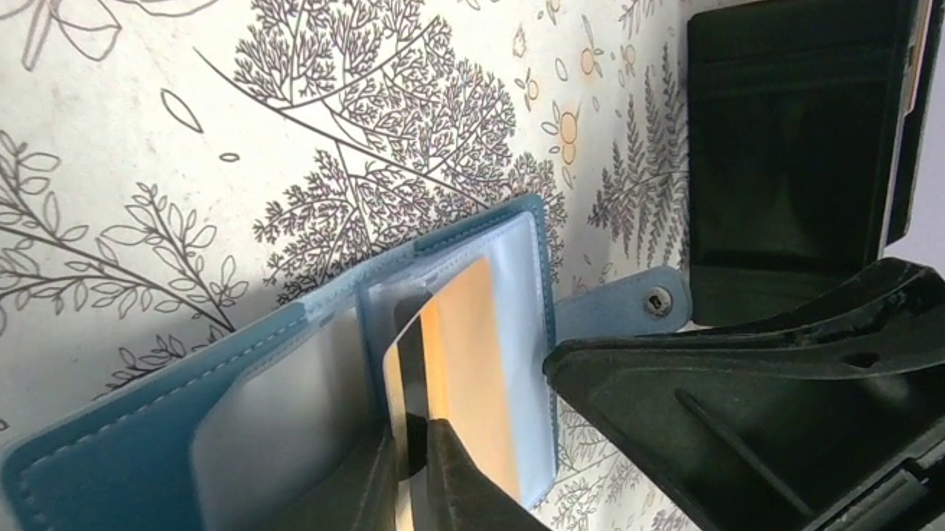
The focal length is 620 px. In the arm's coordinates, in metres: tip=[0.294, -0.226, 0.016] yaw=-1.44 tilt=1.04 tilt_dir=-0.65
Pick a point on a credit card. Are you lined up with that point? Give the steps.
Credit card: pixel (473, 360)
Where the gripper would land if lowered straight down: (412, 429)
Offset right in the image ≈ 0.025 m
Offset up in the image ≈ 0.013 m
Image right, in the arm's axes = (cos(yaw), sin(yaw)) = (cos(-1.44), sin(-1.44)) = (0.130, -0.991)
Image up, in the arm's axes = (-sin(yaw), cos(yaw)) = (0.991, 0.130)
Move = offset right · image right + offset up · image up = 0.025 · (0.130, -0.991) + 0.013 · (0.991, 0.130) = (0.016, -0.023) m
New position = tip + move = (0.294, -0.226) + (0.016, -0.023) = (0.310, -0.249) m
Distance to move = √(0.016² + (-0.023)²) = 0.028 m
Lined up (within 0.02 m)? 0.028 ≥ 0.02, so no
